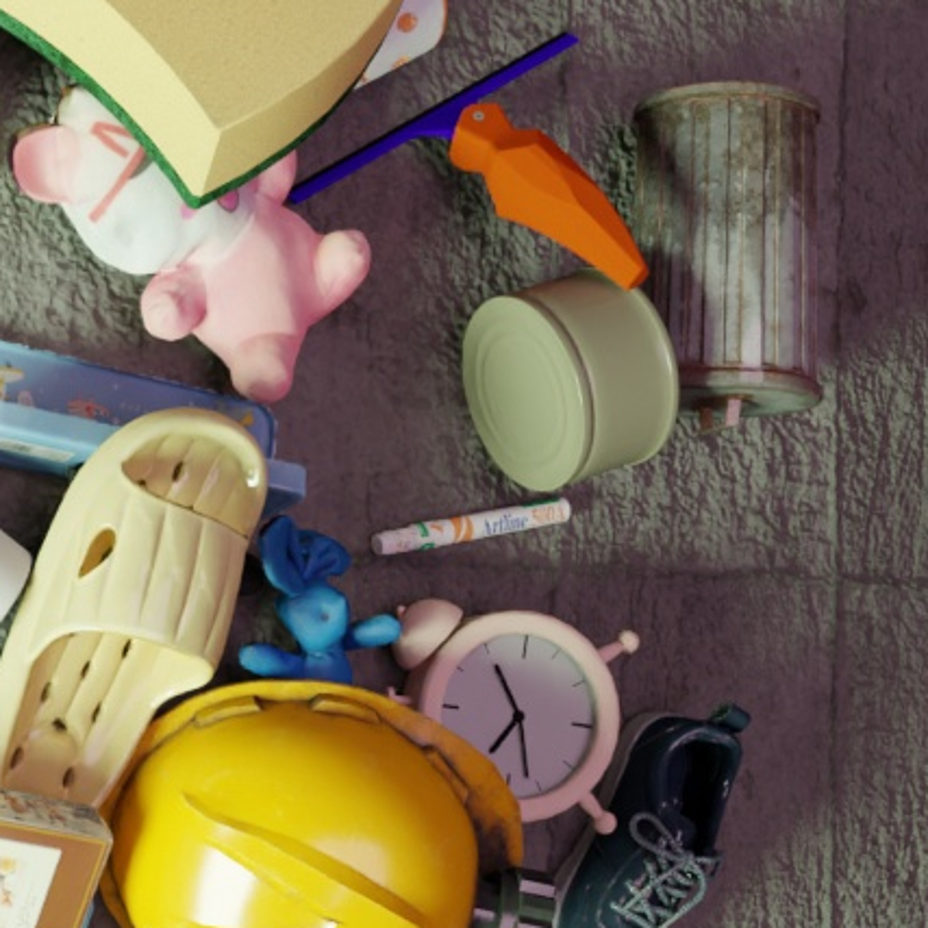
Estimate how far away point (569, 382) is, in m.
1.21
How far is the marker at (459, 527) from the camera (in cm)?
127.3
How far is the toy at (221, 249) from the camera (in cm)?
113.7
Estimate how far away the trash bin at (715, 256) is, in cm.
130.5
